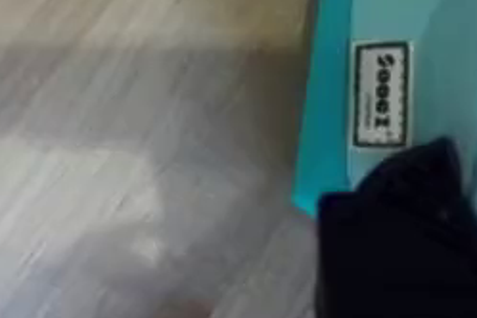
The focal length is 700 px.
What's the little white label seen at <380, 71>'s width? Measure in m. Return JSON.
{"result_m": 0.017}
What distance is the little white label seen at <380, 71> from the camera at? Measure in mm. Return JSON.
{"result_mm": 205}
